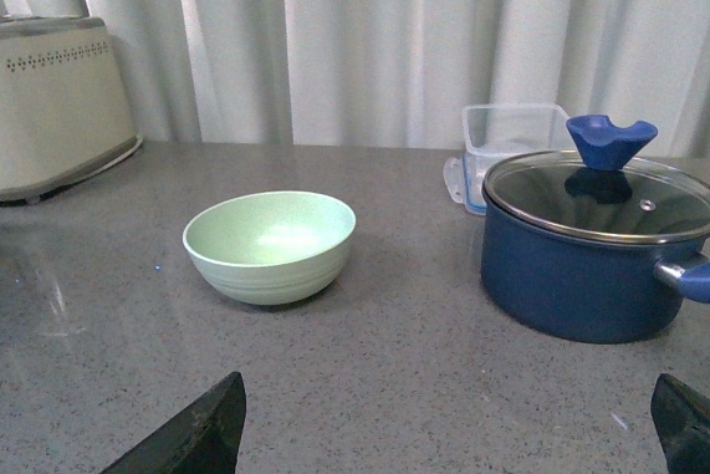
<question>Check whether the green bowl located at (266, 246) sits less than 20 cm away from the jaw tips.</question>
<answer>No</answer>
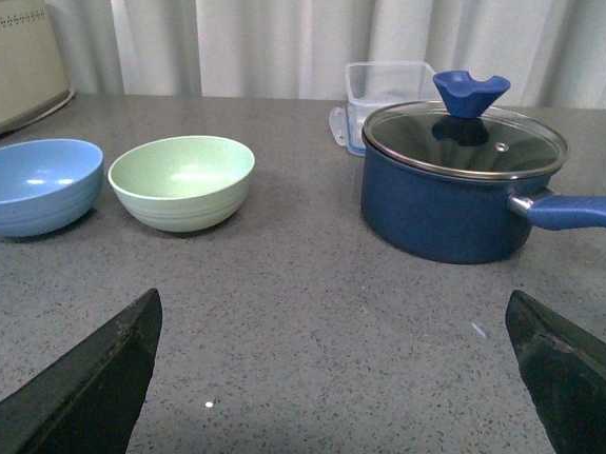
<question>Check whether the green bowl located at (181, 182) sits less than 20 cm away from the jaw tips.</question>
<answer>No</answer>
